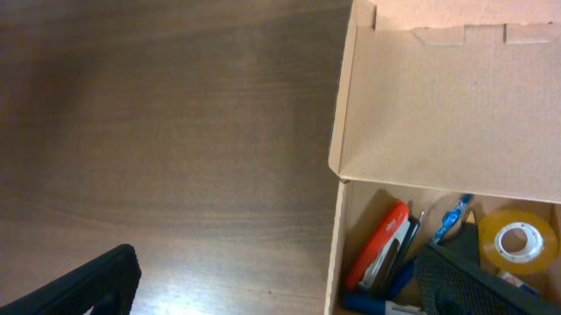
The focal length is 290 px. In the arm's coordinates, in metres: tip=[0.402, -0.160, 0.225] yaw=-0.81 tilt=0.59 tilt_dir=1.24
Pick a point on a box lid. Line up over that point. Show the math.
Box lid: pixel (447, 125)
Where the gripper would land: (341, 202)
Gap right in the picture ≈ 0.085 m
Gap up in the picture ≈ 0.066 m
Picture right, in the arm's axes = (cos(yaw), sin(yaw)) = (cos(-0.81), sin(-0.81)) = (0.689, -0.724)
Picture up, in the arm's axes = (-sin(yaw), cos(yaw)) = (0.724, 0.689)
Move = gap right * picture right + gap up * picture up = 0.085 * (0.689, -0.724) + 0.066 * (0.724, 0.689) = (0.106, -0.016) m
Target = tip + move = (0.402, -0.160) + (0.106, -0.016) = (0.508, -0.176) m
Distance to move = sqrt(0.106^2 + (-0.016)^2) = 0.107 m
Already lined up (within 0.02 m)? 0.107 >= 0.02, so no
